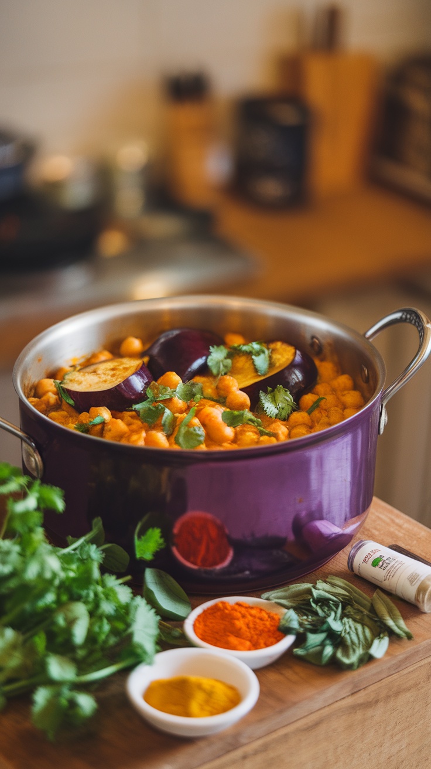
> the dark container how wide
Roughly 99mm
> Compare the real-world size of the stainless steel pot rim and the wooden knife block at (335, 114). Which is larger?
The stainless steel pot rim
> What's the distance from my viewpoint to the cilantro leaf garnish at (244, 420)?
Roughly 770mm
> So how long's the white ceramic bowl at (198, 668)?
Roughly 74mm
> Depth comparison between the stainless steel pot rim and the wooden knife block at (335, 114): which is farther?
The wooden knife block
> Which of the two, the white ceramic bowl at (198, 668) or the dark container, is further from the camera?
The dark container
